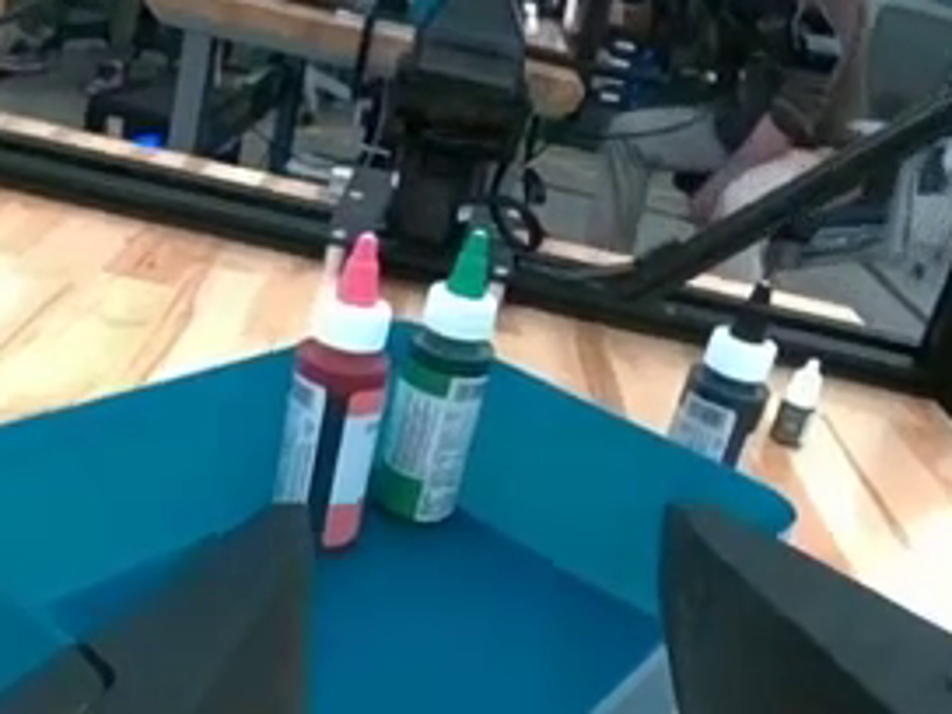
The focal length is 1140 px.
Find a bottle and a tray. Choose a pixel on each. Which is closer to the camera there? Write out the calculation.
Bottle: at (449, 348), depth ≈ 43.7 cm
Tray: at (491, 694), depth ≈ 37.7 cm
Depths: 37.7 < 43.7
Closer to the camera: tray
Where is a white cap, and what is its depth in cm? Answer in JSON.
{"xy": [740, 355], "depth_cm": 47.2}
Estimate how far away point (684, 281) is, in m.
0.758
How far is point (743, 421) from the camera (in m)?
0.478
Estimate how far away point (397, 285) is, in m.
0.743
